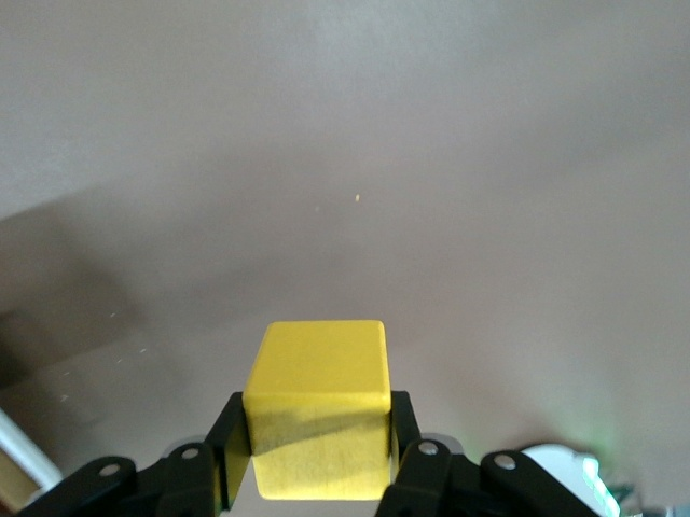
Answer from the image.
From the viewpoint of this photo, the yellow block at (317,401) is fourteen centimetres away.
The camera sees the point at (118,138) at a depth of forty-one centimetres.
The vector from the point at (31,116) to the point at (400,282) has a length of forty-one centimetres.
The point at (294,111) has a depth from the camera of forty-two centimetres.
Measured in 3D, the distance from the point at (430,218) to the yellow block at (317,401) is thirty-six centimetres.
From the point at (118,138) to the point at (564,82) it is forty-six centimetres.
A string stretched from the point at (672,157) to the point at (294,111) would measure forty-three centimetres.
